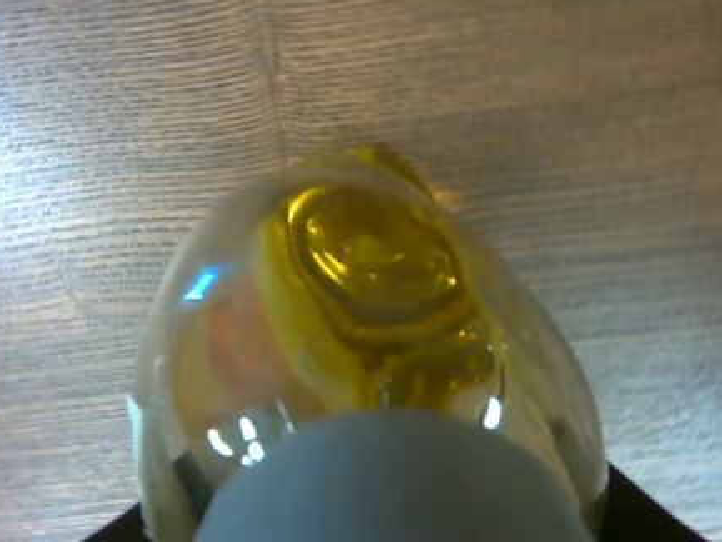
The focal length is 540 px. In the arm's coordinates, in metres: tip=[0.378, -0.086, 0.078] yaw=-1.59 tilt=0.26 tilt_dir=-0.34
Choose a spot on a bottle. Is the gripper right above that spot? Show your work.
Bottle: pixel (399, 316)
Spot straight below the gripper: (379, 302)
Offset right in the image ≈ 0.007 m
Offset up in the image ≈ -0.005 m
Image right, in the arm's axes = (cos(yaw), sin(yaw)) = (cos(-1.59), sin(-1.59)) = (-0.019, -1.000)
Image up, in the arm's axes = (-sin(yaw), cos(yaw)) = (1.000, -0.019)
Move = offset right × image right + offset up × image up = 0.007 × (-0.019, -1.000) + (-0.005) × (1.000, -0.019) = (-0.005, -0.007) m
Goal = tip + move = (0.378, -0.086) + (-0.005, -0.007) = (0.373, -0.093) m
Distance to move = √((-0.005)² + (-0.007)²) = 0.009 m
Lined up (within 0.02 m)? 0.009 < 0.02, so yes
